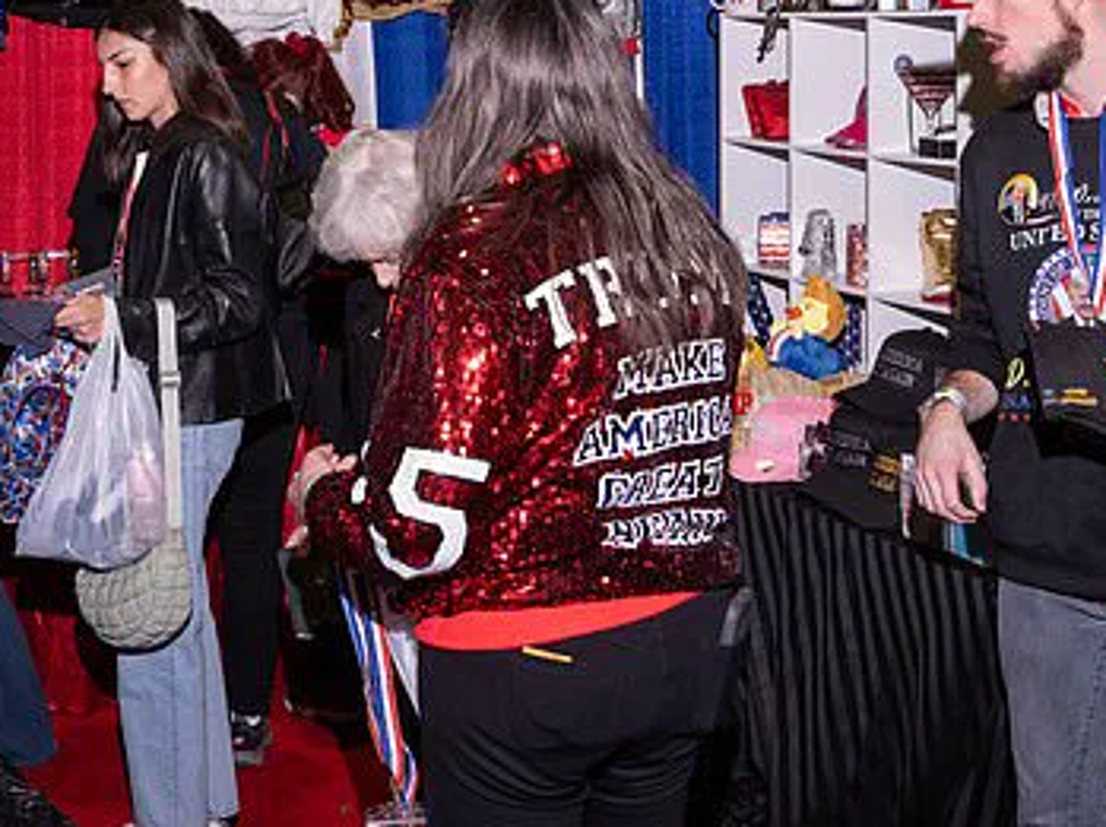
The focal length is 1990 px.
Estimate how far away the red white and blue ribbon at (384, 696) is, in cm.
282.6
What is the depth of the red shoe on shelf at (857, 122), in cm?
559.8
